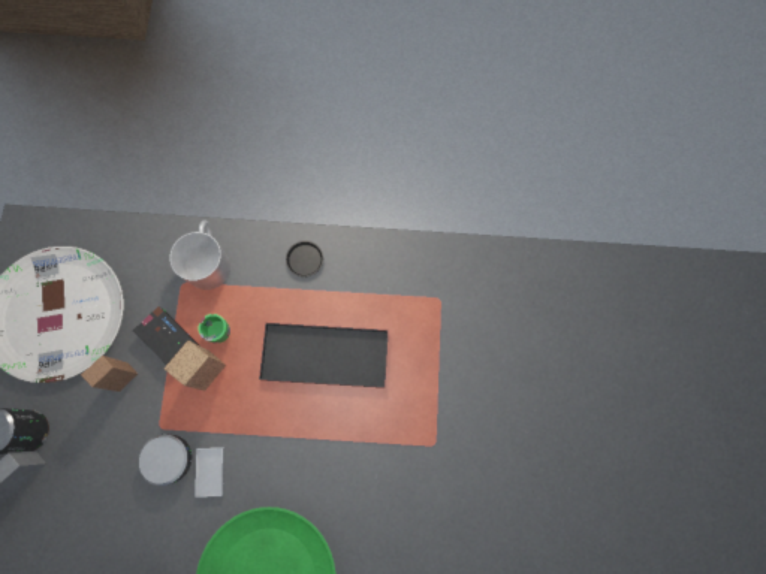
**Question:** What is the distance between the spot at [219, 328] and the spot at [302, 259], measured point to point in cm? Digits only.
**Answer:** 20.3

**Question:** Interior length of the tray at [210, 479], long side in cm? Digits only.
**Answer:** 7.7

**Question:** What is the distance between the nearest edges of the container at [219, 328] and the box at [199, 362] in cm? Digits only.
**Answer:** 1.4

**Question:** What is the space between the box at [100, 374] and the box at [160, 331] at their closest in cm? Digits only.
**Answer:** 5.1

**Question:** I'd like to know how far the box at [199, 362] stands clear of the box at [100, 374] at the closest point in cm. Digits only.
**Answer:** 9.0

